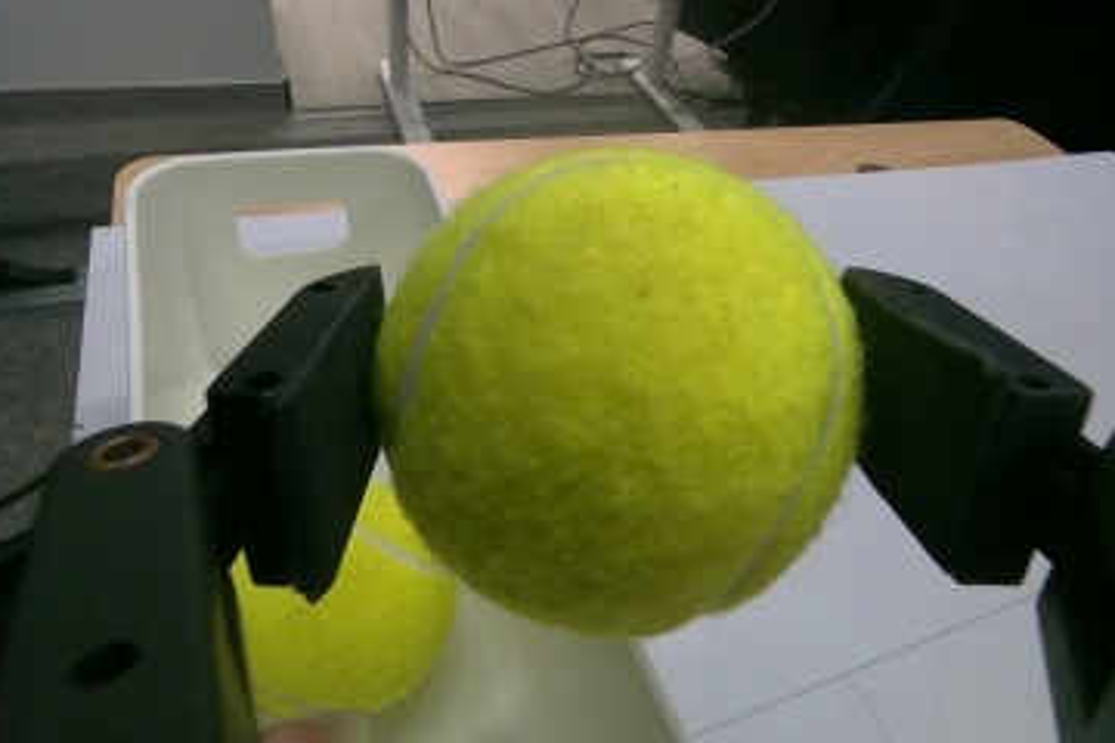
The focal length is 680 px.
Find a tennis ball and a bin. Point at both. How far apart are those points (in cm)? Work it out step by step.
Tennis ball: pixel (620, 385), depth ≈ 7.1 cm
Bin: pixel (202, 264), depth ≈ 25.6 cm
Gap in the image plane ≈ 15.1 cm
Depth gap = 25.6 - 7.1 = 18.5 cm
Total distance = √(gap in the image plane² + depth gap²) = √(15.1² + 18.5²) = 23.9 cm
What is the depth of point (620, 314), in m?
0.071
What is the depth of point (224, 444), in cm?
7.4
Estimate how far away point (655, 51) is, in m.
2.085
